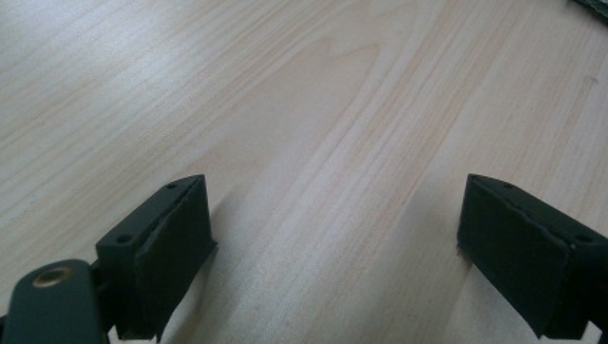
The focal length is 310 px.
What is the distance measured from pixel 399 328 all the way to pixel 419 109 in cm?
8.6

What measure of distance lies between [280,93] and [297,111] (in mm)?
12

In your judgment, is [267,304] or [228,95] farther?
[228,95]

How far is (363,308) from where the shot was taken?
0.311 ft

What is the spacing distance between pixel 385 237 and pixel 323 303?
30mm

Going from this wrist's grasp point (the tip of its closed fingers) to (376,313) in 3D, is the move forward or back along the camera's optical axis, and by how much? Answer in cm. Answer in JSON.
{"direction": "back", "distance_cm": 1.9}

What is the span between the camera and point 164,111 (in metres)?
0.13

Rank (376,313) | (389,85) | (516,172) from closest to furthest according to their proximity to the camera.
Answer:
(376,313)
(516,172)
(389,85)

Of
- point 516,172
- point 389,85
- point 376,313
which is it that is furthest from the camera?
point 389,85

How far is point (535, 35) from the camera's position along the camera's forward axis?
0.15 metres

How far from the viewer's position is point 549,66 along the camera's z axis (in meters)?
0.14

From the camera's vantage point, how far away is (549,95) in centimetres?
13.6

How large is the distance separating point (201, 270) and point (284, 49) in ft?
0.34

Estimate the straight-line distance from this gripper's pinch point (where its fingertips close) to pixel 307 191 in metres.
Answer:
0.008

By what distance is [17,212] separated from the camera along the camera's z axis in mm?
108

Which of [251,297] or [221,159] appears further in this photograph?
[221,159]

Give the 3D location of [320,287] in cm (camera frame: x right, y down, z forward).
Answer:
(0.5, 3.6, 9.8)

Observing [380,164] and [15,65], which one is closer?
[380,164]

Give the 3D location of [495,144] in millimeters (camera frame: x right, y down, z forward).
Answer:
(77, -11, 124)

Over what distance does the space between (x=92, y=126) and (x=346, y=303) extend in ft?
0.39

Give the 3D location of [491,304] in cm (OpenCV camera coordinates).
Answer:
(5.8, 4.1, 9.6)

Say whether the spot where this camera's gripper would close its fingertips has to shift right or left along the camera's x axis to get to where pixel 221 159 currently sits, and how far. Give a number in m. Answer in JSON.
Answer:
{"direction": "left", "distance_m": 0.041}

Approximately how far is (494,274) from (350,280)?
0.04 metres

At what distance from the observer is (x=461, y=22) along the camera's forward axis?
0.524ft

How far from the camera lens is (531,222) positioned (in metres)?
0.07

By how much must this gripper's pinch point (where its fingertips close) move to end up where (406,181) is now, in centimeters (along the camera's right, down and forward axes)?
(2.8, -0.4, 0.2)

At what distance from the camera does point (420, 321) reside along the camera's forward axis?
0.09m
